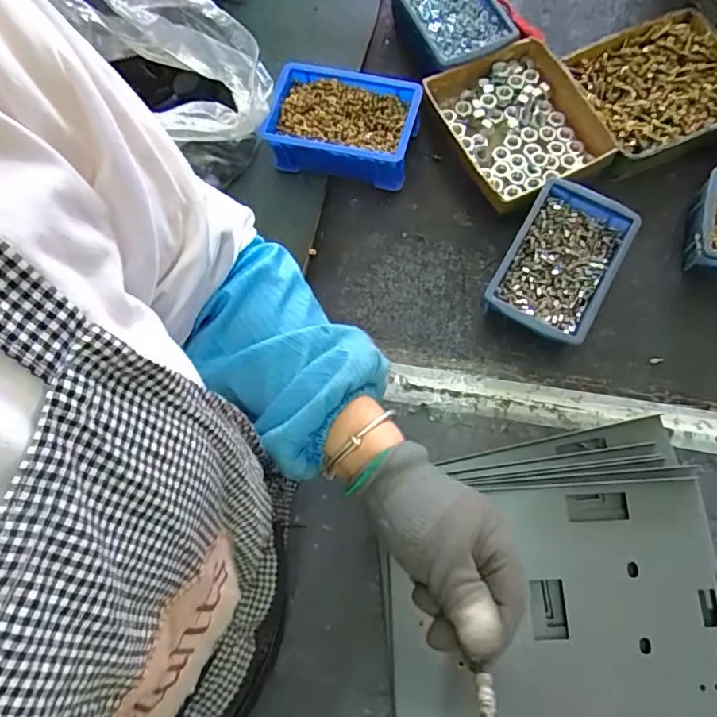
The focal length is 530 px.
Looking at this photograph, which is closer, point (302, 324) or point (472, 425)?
point (302, 324)

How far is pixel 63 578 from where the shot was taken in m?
0.186

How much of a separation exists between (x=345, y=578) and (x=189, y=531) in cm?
25.8

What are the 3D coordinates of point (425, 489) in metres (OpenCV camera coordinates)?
(0.042, 0.079, 0.322)

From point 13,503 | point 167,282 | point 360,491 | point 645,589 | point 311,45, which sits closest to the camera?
point 13,503

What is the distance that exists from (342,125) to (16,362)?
43.2 centimetres

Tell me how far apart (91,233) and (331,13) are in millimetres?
660

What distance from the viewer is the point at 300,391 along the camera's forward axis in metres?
0.340

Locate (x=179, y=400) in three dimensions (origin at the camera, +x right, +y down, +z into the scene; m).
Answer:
(-0.073, 0.017, 0.230)

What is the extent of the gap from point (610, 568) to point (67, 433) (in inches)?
14.70

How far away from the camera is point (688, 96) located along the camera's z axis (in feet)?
1.676

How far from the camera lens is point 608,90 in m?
0.527

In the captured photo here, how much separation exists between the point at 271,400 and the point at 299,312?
61 mm

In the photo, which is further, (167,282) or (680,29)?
(680,29)

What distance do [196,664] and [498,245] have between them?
424 millimetres

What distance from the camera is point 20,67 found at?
0.175m

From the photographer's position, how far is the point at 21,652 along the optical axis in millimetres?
175

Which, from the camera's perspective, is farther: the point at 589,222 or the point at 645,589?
the point at 589,222

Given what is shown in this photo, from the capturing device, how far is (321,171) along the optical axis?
559mm

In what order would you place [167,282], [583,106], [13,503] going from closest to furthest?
[13,503], [167,282], [583,106]

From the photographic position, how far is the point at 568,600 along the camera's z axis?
1.288 ft

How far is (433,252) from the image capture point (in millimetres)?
528

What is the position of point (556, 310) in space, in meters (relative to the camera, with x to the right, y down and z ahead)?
(0.184, -0.045, 0.475)
